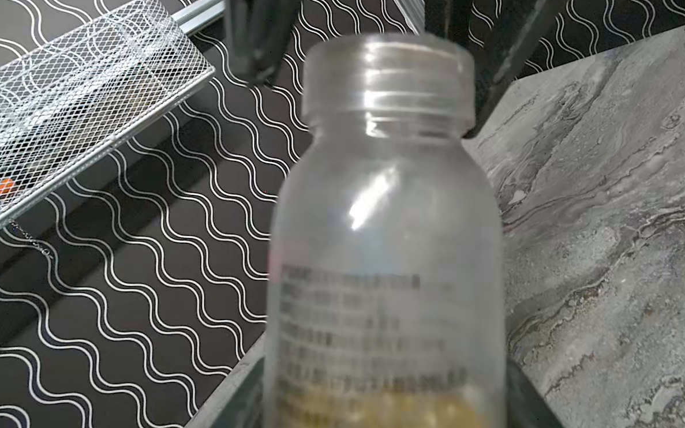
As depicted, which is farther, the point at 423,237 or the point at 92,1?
the point at 92,1

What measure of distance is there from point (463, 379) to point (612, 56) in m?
0.583

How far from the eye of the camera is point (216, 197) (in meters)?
0.624

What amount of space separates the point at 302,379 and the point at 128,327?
58.7 centimetres

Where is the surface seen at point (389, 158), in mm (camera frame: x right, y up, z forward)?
(9, 10, 70)

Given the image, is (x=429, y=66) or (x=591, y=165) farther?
(x=591, y=165)

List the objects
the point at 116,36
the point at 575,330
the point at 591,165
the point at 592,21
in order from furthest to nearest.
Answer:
1. the point at 592,21
2. the point at 116,36
3. the point at 591,165
4. the point at 575,330

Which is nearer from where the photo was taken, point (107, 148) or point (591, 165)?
point (591, 165)

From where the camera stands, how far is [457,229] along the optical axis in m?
0.069

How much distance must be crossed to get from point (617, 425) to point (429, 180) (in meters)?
0.231

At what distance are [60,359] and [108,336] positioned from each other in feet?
0.163

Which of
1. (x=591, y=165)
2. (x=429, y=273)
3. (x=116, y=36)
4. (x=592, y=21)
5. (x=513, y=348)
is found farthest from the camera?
(x=592, y=21)

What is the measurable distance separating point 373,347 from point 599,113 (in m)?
0.470

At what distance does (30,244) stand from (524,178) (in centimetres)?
60.2

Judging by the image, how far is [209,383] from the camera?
620 mm

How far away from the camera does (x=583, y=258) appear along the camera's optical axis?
29.9 cm

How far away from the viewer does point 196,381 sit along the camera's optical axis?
61.4 centimetres

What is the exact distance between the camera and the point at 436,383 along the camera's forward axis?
6.7cm

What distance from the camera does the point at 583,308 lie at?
0.273 m

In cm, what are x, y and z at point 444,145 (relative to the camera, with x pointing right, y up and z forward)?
(2.0, 1.3, 7.3)

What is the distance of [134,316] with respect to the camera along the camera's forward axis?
0.585 meters

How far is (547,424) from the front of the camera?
7.4cm

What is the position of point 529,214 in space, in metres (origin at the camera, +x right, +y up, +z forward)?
(0.192, 0.000, 0.380)
